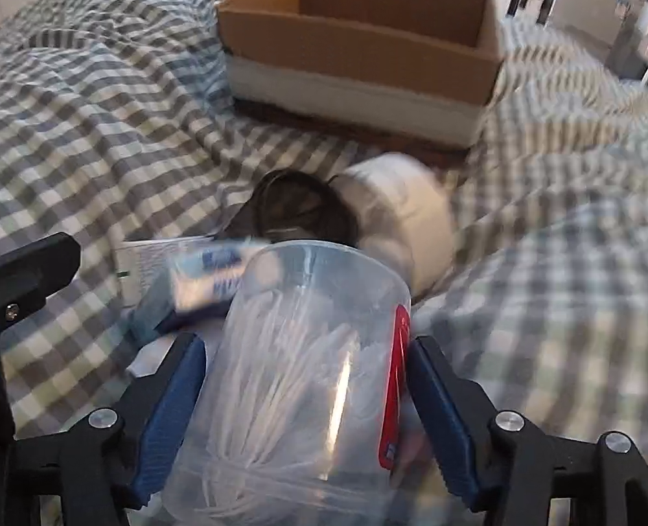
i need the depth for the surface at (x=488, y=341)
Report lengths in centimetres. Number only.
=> 12.7
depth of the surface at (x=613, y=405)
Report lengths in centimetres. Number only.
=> 10.2
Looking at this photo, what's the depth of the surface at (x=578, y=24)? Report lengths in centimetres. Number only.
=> 140.9
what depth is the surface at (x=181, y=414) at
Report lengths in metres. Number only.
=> 0.085
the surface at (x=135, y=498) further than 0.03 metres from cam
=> Yes.
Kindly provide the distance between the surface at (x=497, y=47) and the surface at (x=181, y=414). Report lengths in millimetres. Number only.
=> 298
